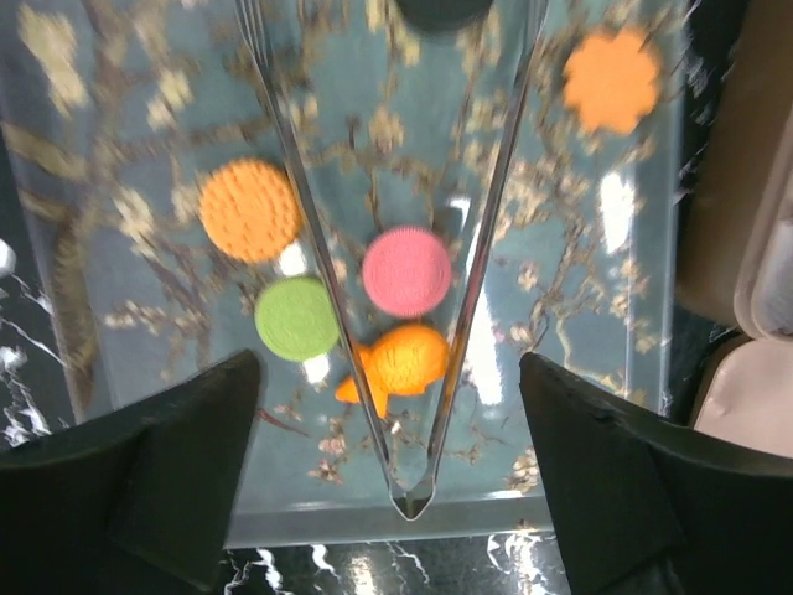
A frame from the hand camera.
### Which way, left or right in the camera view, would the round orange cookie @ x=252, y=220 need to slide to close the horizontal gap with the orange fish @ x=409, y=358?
right

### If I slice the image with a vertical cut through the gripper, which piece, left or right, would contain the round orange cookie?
left

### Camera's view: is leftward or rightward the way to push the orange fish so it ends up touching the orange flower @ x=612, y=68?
rightward

